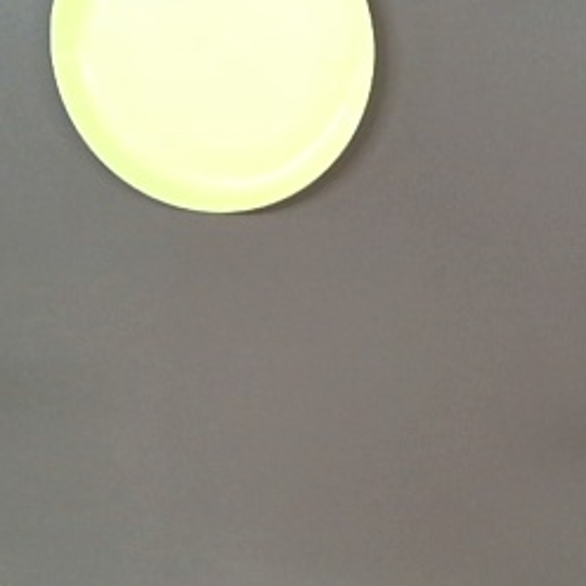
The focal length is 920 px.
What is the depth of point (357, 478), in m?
0.607
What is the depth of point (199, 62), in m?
0.534
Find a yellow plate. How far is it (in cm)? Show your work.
Pixel: (211, 12)
Opposite edges: (50, 43), (372, 43)
Size in the image = 372 - 50 = 322 px
True size ≈ 18.4 cm
Distance from the camera = focal length × true size / size in the image = 920 × 18.4 / 322 = 52.6 cm
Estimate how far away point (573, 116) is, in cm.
54.2
